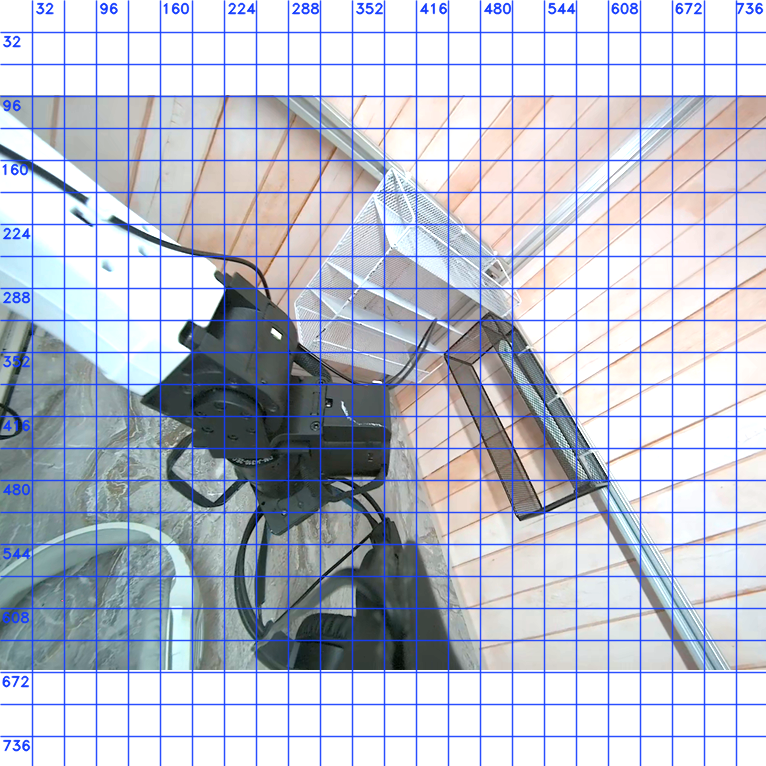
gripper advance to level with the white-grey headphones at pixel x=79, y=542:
16.9 cm
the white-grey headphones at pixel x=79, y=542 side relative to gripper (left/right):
Left
